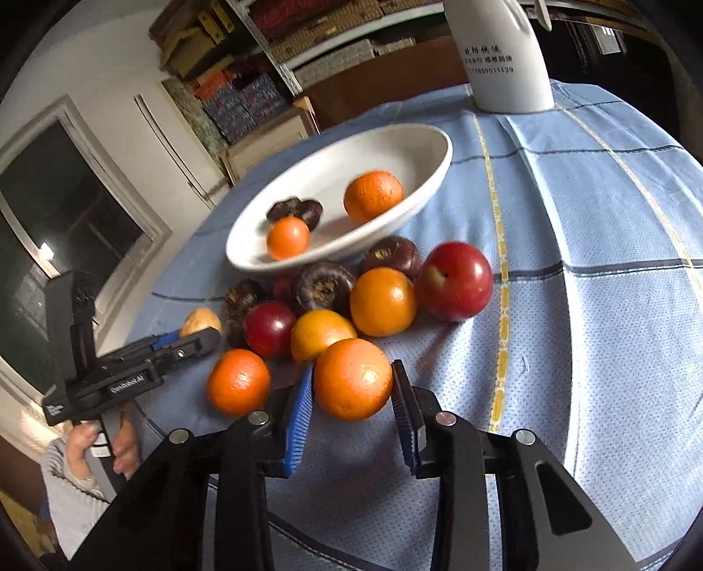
Based on this photo, what's the distance between the point at <356, 383> and the orange near <353, 377> in inches? Number only.
0.1
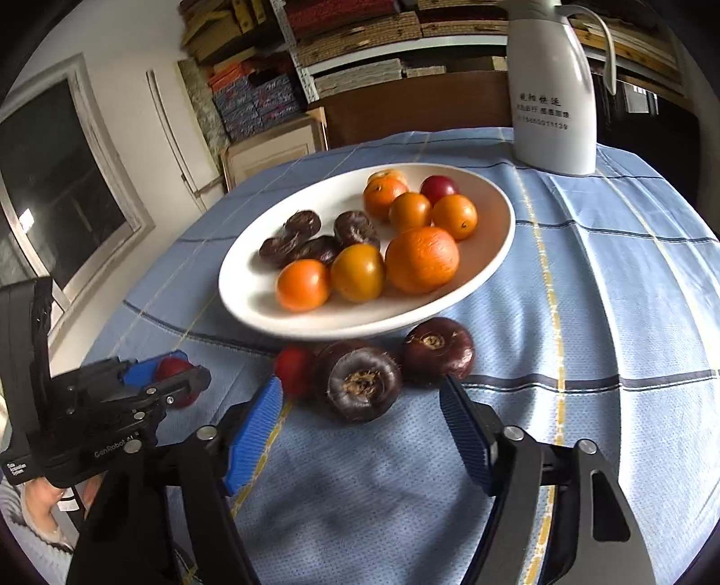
Based on this photo, what's the distance between the point at <438, 106> and the small red fruit near <294, 367> in inches? Number only.
45.7
